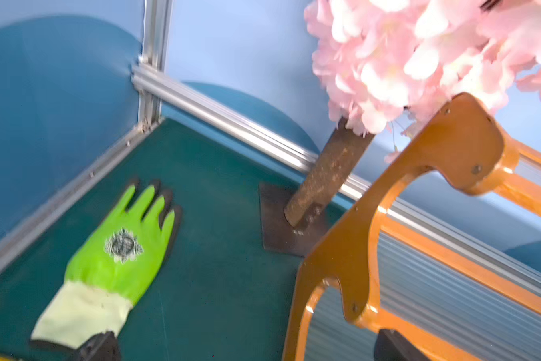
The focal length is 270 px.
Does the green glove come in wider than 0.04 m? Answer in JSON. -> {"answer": true}
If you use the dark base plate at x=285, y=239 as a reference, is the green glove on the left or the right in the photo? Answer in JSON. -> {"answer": "left"}
